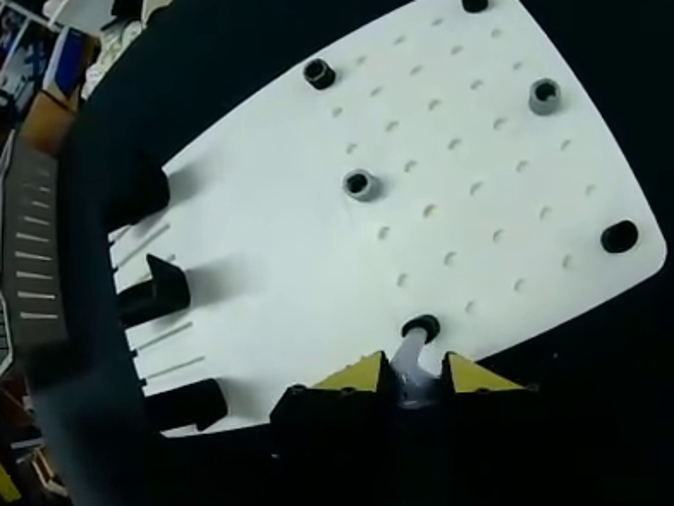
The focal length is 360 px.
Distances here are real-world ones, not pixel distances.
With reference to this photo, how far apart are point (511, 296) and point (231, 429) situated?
0.164m

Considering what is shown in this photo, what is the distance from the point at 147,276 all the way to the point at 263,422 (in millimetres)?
117

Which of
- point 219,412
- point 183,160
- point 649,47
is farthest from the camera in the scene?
point 183,160

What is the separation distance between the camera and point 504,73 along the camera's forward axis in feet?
0.406

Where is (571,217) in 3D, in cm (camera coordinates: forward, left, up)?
(11.2, -8.5, 1.2)

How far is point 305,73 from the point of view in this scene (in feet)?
0.496

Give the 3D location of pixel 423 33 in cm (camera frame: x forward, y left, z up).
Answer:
(13.9, -3.5, 9.9)

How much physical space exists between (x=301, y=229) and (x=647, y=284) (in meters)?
0.148

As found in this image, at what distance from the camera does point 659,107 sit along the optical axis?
0.321ft

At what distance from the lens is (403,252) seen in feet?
0.459

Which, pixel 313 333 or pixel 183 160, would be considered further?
pixel 183 160

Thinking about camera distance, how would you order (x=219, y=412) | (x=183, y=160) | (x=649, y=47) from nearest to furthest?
(x=649, y=47), (x=219, y=412), (x=183, y=160)

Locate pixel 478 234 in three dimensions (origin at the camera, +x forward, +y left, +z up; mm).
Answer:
(127, -52, 6)

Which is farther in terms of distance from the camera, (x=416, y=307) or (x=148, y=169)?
(x=148, y=169)

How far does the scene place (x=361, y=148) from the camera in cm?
15.0

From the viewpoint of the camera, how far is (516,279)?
121 mm

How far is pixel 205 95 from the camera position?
210 mm

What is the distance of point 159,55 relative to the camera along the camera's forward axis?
24.8cm

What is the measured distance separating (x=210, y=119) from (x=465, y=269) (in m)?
0.171

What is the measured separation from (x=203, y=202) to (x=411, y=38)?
0.445 ft

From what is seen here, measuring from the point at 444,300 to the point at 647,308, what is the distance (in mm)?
84

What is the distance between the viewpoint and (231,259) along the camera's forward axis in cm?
17.9

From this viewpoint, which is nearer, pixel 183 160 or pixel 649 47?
pixel 649 47
